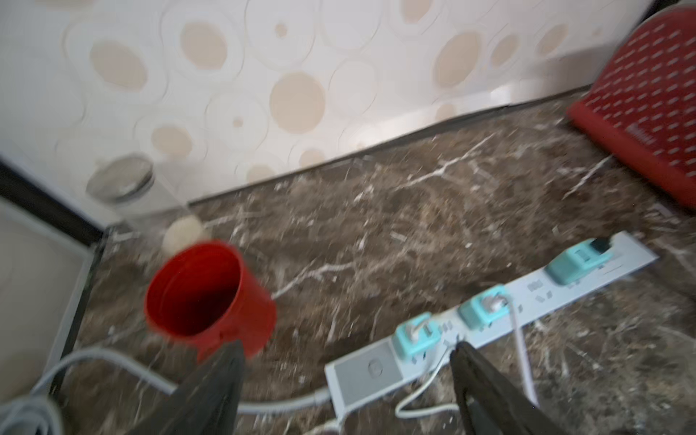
**Question:** How far laterally do the gripper fingers have to travel to be aligned with the power strip? (in centimetres) Digits only. Use signs: + is left.
**Answer:** -2.7

**Question:** How far in front of the end effector tip, along its axis, is the red bucket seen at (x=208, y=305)? (in centimetres) Digits only.
**Answer:** 16.7

**Question:** Which way should the end effector shift to line up with the teal adapter seen at (x=581, y=259), left or right?
**Answer:** right

**Question:** In order to align with the red bucket, should the arm translate left or right?
**Answer:** left

